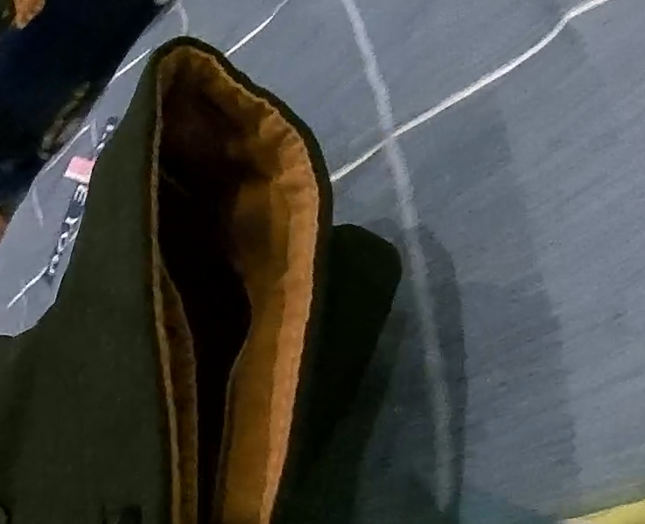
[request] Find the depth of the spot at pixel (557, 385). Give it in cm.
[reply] The camera is 11.1 centimeters from the spot at pixel (557, 385).
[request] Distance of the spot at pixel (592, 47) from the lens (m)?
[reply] About 0.129 meters.
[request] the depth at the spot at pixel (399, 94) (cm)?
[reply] Looks like 17.5 centimeters.
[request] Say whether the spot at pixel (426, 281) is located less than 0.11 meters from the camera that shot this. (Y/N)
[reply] N
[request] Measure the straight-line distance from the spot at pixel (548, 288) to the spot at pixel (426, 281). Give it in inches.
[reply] 1.4 inches
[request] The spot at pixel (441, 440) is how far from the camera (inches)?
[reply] Somewhere near 4.9 inches.
